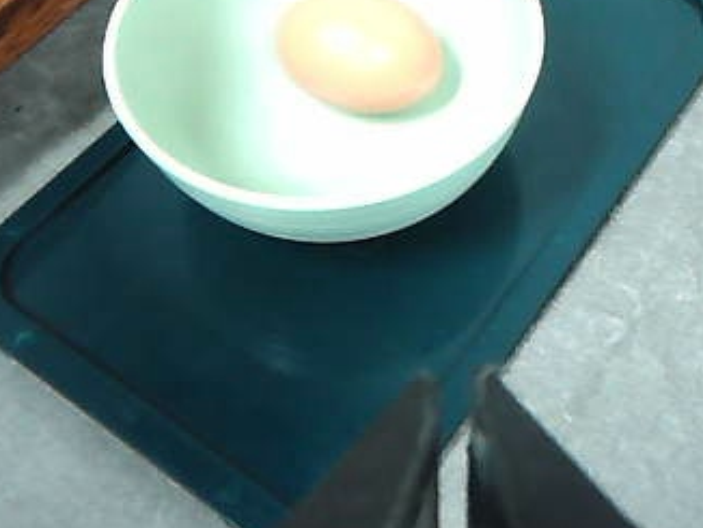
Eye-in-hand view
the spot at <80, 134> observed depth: 368 millimetres.
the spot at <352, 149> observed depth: 340 millimetres.
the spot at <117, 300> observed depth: 327 millimetres.
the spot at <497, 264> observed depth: 321 millimetres.
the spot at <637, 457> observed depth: 288 millimetres.
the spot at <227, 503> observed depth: 286 millimetres.
